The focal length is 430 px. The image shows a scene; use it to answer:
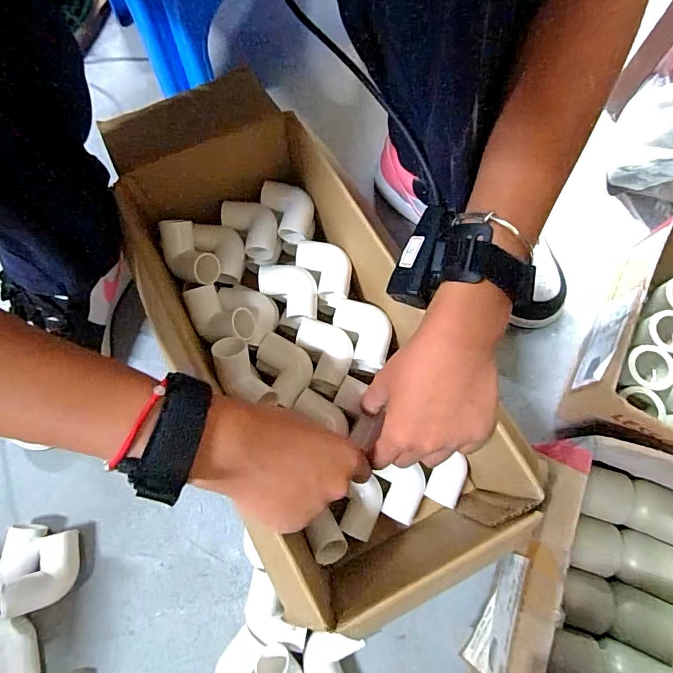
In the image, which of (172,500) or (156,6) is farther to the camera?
(156,6)

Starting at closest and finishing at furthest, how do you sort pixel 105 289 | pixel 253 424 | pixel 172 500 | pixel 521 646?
pixel 172 500 < pixel 253 424 < pixel 521 646 < pixel 105 289

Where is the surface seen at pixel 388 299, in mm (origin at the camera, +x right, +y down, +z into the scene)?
(47, -33, 392)

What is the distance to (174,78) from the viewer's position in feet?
1.656

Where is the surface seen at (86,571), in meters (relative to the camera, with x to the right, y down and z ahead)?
(-0.228, 0.214, 0.396)

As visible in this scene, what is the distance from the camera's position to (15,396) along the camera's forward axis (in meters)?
0.200

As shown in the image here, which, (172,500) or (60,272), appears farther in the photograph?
(60,272)

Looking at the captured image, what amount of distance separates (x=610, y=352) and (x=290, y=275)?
0.290m

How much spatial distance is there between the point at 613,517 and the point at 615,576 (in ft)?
0.153

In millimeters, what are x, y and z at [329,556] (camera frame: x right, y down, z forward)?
(-5, 179, 354)

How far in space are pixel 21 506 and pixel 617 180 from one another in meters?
0.706

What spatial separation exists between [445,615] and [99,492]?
1.116ft

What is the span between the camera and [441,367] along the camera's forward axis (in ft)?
0.921

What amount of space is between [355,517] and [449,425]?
14.1cm

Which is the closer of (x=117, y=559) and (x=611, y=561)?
(x=611, y=561)

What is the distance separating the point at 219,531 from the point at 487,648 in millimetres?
246

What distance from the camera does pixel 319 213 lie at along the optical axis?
44.7 centimetres

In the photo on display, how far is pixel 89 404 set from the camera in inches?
8.39

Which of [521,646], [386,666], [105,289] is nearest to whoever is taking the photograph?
[521,646]

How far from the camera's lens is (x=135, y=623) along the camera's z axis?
38.8 cm

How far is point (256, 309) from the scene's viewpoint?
401 mm

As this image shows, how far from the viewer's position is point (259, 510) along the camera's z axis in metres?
0.256

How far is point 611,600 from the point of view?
0.334 metres
